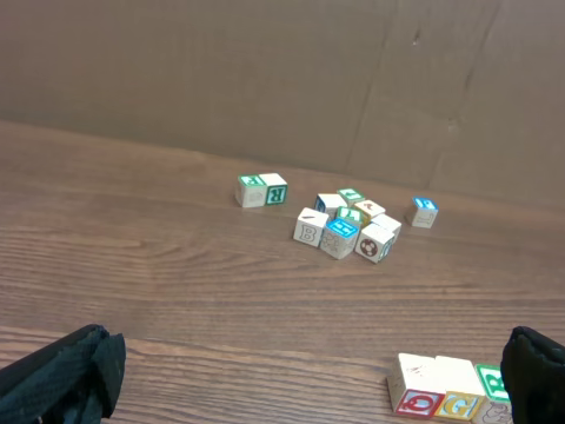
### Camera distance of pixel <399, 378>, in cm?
27.4 centimeters.

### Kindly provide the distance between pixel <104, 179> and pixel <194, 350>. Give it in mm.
293 millimeters.

